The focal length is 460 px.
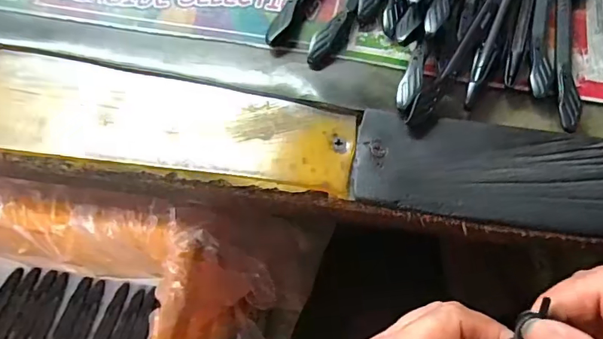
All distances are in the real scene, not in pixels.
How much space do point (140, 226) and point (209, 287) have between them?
7.2 centimetres

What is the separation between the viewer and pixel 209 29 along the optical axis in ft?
0.876

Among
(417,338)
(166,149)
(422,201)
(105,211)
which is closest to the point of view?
(417,338)

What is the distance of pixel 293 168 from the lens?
0.233 metres

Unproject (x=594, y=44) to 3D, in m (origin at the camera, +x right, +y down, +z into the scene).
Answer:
(0.170, -0.073, 0.247)

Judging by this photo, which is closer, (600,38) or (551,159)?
(551,159)

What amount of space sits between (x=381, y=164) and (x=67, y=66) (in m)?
0.175

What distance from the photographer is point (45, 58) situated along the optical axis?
0.266 m

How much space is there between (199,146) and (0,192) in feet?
0.808

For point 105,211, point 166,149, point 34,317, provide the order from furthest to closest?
point 34,317
point 105,211
point 166,149

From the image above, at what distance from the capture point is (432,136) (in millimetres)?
224

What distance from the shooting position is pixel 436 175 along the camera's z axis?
21.7 centimetres

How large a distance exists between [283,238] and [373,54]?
0.903 feet

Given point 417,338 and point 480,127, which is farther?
point 480,127

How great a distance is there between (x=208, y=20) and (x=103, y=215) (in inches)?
7.61

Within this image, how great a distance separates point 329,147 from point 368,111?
27mm

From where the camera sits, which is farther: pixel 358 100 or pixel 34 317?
pixel 34 317

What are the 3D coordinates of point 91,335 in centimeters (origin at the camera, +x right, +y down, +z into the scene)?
(-22.5, 18.1, 54.9)

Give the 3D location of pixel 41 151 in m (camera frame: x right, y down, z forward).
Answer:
(-0.126, -0.009, 0.249)

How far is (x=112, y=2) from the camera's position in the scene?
28.2 centimetres

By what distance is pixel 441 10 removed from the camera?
232 mm

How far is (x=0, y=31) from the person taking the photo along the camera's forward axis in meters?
0.272

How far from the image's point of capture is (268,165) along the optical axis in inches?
9.07
